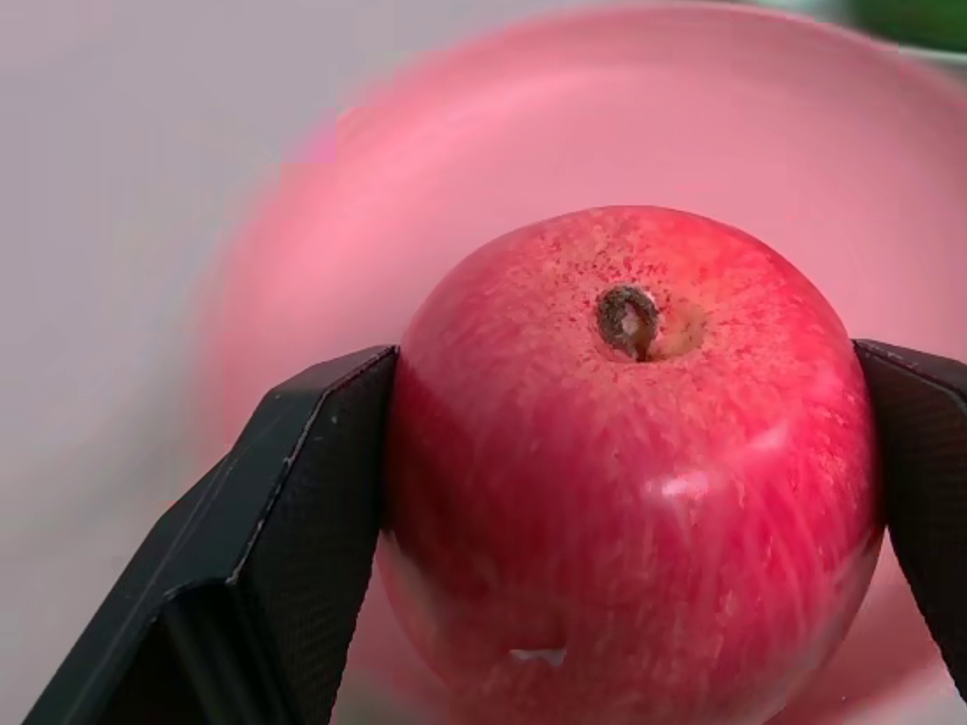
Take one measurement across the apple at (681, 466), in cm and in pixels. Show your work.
Physical size ~ 6.1 cm
Edges: (386, 466), (878, 466)
Size in pixels = 878 - 386 = 492 px
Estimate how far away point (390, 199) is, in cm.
20.5
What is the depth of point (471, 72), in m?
0.223
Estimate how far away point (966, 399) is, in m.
0.073
